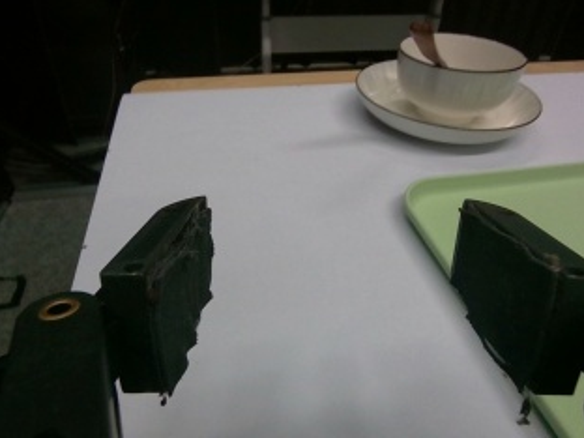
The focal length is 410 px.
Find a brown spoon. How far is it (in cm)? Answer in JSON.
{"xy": [420, 29], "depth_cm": 27.6}
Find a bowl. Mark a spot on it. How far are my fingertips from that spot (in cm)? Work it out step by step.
Where the fingertips would meet: at (332, 237), depth ≈ 11.2 cm
Bowl: at (453, 92), depth ≈ 35.2 cm
Forward = object depth - fingertip depth = 35.2 - 11.2 = 24.0 cm
Right of the fingertips ≈ 12.9 cm
Down from the fingertips ≈ -11.2 cm
Distance = √(forward² + right² + down²) = √(24.0² + 12.9² + (-11.2)²) = 29.5 cm
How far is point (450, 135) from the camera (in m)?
0.35
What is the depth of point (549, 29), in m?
2.41
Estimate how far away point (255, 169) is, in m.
0.34
